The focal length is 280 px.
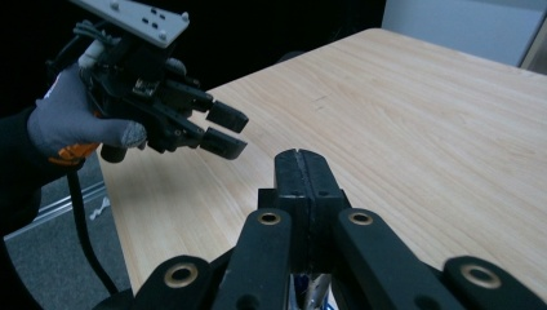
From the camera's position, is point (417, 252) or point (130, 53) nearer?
point (130, 53)

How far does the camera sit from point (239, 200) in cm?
29.9

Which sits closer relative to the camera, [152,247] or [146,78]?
[146,78]

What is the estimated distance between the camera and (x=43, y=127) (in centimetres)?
23.3

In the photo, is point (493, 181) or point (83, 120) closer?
point (83, 120)

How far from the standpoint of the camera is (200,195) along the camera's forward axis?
1.017 ft

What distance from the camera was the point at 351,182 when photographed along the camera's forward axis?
0.30m

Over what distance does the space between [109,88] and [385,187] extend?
0.882 ft

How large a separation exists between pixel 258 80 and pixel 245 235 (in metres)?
0.46

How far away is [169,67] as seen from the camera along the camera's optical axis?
0.885 ft

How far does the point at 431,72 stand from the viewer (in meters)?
0.45

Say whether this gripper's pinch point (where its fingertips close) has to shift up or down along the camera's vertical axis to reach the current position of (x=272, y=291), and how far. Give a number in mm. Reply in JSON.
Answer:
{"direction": "down", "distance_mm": 17}

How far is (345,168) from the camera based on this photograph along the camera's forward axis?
0.32 metres

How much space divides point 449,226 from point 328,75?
1.017ft

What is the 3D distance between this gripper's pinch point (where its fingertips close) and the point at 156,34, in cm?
16.1

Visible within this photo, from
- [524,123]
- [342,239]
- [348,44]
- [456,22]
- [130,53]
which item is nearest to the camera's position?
[342,239]

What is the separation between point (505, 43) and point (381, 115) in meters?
1.17

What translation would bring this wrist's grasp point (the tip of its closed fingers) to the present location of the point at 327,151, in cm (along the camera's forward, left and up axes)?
(22.8, -5.7, 1.0)

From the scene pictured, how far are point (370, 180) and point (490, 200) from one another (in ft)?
0.36

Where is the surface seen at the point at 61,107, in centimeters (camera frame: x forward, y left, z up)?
(22.8, 17.3, 3.8)

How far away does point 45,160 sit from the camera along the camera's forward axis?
0.25 metres

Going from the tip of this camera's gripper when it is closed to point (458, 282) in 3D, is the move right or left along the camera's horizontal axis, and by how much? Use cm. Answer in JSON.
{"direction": "right", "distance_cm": 2.6}

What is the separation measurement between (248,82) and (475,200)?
1.218 ft

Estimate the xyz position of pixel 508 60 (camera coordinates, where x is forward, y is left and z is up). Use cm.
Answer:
(115.1, -97.6, 39.2)

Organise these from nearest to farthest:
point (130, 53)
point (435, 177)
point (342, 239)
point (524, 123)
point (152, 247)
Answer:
1. point (342, 239)
2. point (130, 53)
3. point (152, 247)
4. point (435, 177)
5. point (524, 123)

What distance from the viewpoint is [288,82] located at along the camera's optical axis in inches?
18.84

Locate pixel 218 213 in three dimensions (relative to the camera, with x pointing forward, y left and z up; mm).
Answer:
(289, 56, -61)
